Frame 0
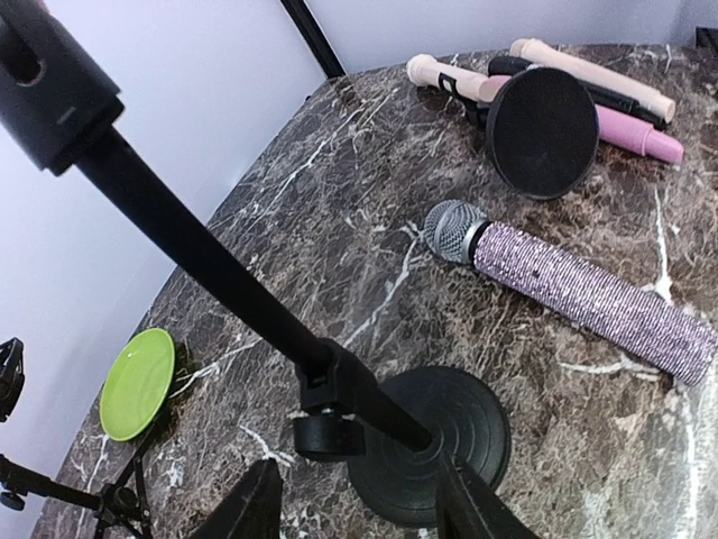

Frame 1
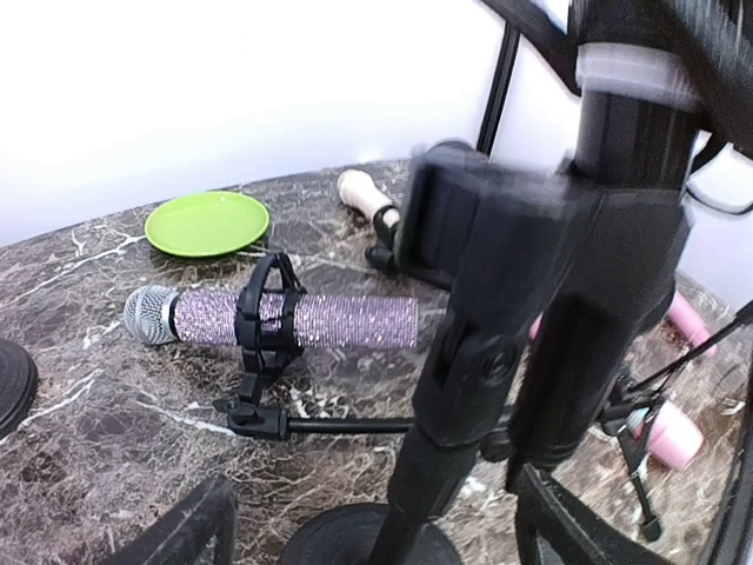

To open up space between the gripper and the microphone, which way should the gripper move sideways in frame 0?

Left

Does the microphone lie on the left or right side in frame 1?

Left

